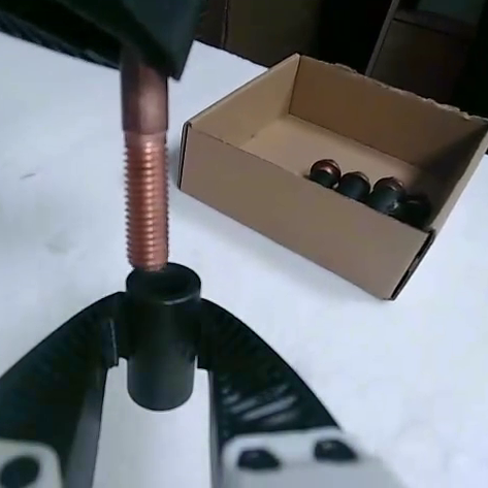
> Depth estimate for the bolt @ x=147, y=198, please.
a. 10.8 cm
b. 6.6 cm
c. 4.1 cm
a
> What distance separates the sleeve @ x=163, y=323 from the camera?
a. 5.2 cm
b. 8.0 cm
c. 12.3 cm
c
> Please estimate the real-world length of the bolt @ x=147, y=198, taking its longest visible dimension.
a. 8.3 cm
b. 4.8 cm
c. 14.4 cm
b
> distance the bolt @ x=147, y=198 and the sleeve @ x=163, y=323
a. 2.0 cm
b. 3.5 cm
b
